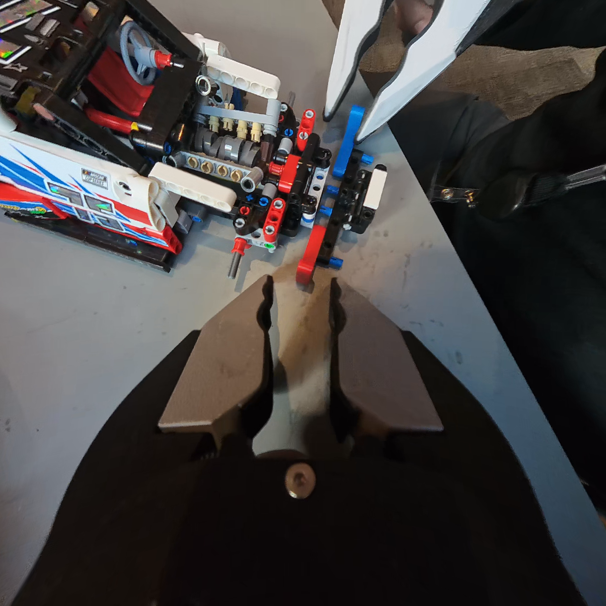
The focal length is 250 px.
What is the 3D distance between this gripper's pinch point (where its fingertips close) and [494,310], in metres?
0.14

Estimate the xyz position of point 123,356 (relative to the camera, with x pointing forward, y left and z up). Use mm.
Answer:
(140, 98, -29)

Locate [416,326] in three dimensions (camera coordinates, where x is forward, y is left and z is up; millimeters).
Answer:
(154, -69, -14)

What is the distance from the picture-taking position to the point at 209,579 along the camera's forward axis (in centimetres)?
3.9

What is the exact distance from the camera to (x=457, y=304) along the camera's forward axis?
15.9 cm

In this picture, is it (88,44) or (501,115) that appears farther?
(501,115)

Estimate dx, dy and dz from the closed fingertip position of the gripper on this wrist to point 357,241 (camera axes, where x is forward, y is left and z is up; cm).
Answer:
(1.3, -3.5, 2.5)

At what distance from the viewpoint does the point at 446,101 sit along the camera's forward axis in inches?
12.08

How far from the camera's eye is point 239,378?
75mm

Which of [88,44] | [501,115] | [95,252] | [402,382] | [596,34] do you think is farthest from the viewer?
[501,115]

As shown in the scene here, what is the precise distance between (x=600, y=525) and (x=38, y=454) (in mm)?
290

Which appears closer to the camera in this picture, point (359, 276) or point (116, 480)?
point (116, 480)

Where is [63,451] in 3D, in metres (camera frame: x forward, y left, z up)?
(0.127, 0.119, -0.074)

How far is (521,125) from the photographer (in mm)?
196

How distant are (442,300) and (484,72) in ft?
5.26

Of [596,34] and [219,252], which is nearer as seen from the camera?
[219,252]

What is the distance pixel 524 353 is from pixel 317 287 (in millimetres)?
144

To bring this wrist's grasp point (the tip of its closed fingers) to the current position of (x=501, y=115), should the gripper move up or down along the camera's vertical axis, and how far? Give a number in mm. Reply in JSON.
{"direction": "up", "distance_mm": 192}

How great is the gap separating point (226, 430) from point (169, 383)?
0.02 m

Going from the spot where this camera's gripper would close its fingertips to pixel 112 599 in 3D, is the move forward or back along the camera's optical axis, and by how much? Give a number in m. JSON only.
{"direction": "back", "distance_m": 0.115}

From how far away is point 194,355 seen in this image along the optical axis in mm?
83

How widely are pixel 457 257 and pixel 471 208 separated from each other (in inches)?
1.75

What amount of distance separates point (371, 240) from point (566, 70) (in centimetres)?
186.9

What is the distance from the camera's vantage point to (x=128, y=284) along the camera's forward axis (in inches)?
5.87

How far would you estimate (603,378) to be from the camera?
141 mm

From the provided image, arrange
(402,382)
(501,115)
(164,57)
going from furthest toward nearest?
(501,115) → (164,57) → (402,382)

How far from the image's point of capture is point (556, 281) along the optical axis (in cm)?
14.9
